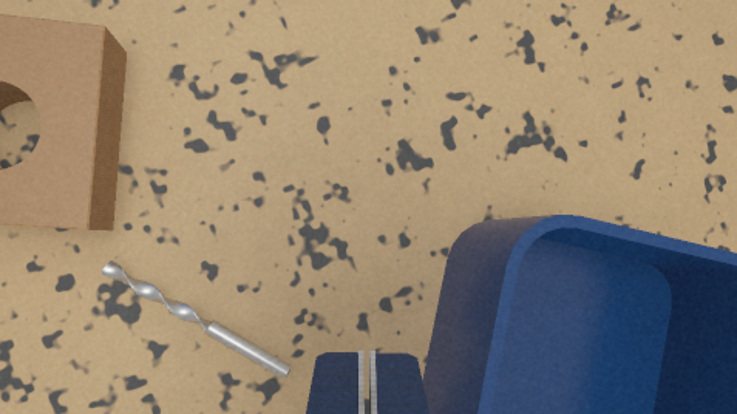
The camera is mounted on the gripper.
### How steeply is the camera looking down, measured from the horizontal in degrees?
80°

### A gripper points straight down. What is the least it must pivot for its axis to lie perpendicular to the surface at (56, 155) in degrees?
0°

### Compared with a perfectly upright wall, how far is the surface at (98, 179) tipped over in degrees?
2°

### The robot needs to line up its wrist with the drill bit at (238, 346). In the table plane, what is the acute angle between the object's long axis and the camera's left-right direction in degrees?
32°

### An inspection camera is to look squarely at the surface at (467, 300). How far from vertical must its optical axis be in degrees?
90°

